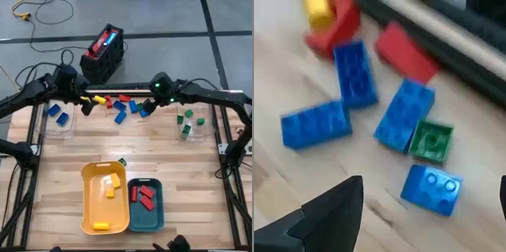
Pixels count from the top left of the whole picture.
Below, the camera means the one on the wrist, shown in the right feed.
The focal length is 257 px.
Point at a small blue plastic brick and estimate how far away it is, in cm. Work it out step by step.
Position in the image: (432, 189)
Endpoints: (407, 179), (457, 198)
Span in pixels = sqrt((457 - 407)^2 + (198 - 179)^2) = 53 px
True span: about 4.5 cm
Distance from the camera = focal length * true span / span in pixels = 257 * 4.5 / 53 = 21.8 cm
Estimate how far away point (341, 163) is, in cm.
24.6
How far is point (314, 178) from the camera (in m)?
0.246
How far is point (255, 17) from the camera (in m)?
0.309
